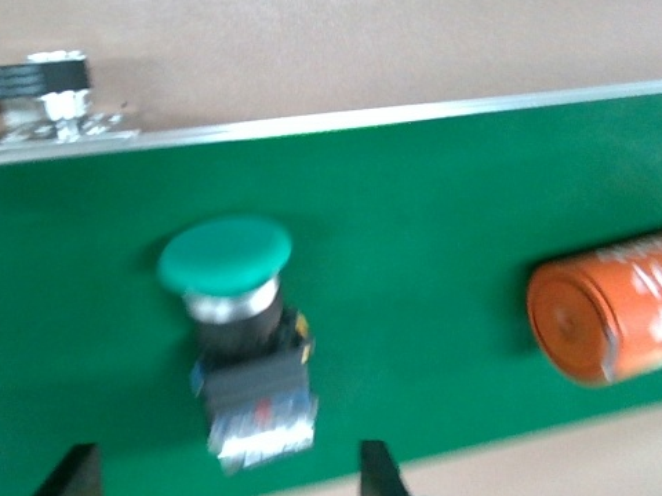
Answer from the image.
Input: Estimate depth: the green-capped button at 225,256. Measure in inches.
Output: Approximately 6.7 in
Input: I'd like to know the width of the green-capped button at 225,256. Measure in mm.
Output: Approximately 26 mm
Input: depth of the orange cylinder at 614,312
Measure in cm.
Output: Approximately 18.6 cm
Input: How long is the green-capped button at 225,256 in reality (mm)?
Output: Approximately 42 mm
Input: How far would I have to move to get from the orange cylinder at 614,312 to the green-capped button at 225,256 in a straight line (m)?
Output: Approximately 0.137 m
